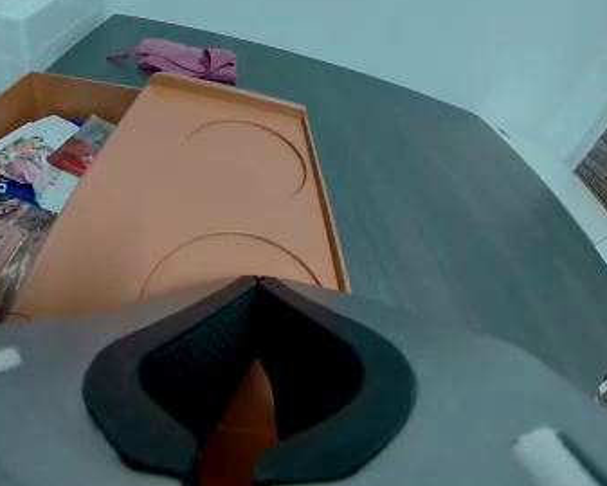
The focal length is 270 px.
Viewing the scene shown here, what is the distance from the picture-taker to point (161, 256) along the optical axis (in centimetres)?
11.0

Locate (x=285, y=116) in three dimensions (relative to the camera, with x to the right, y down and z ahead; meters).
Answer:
(-0.013, -0.102, 0.205)

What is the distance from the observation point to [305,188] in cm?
16.7

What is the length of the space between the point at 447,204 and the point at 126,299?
392 mm

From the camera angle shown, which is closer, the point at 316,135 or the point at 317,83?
the point at 316,135

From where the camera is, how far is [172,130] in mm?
148

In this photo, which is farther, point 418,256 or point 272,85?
point 272,85

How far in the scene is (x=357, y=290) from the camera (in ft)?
0.774

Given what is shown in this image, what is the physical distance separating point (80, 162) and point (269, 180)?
0.140 m

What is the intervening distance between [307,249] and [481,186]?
46.2cm

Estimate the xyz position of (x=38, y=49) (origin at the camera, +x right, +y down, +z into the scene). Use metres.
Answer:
(-0.307, -0.195, 0.169)

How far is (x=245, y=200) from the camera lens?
0.145 m

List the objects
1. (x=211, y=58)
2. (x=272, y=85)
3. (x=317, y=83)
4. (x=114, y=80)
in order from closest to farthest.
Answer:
(x=114, y=80) → (x=211, y=58) → (x=272, y=85) → (x=317, y=83)

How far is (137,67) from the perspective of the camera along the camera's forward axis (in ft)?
0.902

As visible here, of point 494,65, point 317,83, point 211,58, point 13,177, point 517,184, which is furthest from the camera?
point 494,65

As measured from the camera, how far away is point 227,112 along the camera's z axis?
18.0 centimetres

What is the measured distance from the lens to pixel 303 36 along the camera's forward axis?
0.489 m

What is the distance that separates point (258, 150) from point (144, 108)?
84 mm

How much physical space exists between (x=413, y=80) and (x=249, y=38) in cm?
47.6

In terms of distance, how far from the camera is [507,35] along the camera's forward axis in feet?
1.866

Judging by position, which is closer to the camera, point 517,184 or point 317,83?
point 317,83

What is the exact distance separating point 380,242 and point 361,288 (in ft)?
0.206

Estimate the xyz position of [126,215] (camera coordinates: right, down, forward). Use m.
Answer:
(-0.080, -0.008, 0.110)
